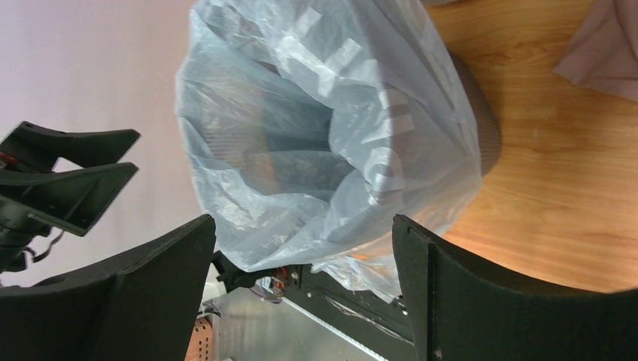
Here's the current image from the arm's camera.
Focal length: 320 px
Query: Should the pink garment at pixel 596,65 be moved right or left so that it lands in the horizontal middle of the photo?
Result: left
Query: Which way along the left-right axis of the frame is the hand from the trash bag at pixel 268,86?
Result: right
